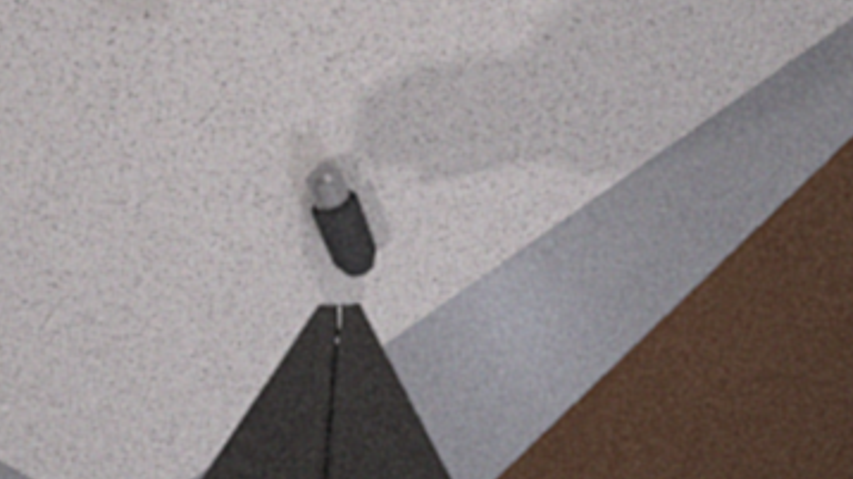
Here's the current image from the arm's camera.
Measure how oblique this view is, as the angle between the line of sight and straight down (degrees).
32
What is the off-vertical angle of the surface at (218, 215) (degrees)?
90
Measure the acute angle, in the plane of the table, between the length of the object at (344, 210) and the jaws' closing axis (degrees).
73
